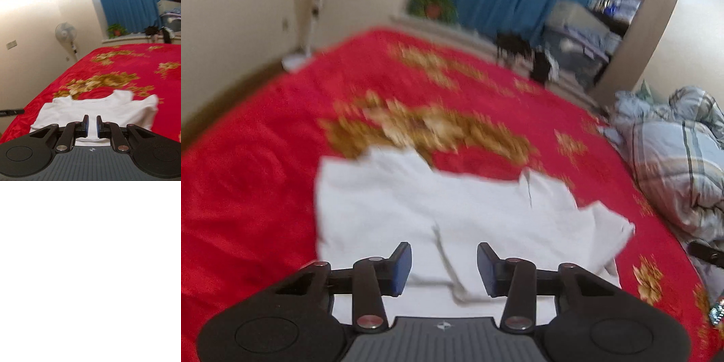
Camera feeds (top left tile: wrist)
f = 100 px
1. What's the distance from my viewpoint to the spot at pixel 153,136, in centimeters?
6.3 centimeters
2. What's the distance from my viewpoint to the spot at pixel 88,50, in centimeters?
213.5 centimeters
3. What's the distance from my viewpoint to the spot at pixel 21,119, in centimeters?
52.0 centimeters
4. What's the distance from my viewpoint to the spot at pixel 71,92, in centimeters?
62.6 centimeters
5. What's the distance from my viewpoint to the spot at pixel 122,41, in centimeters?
180.0 centimeters
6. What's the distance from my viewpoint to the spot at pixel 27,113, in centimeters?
55.7 centimeters
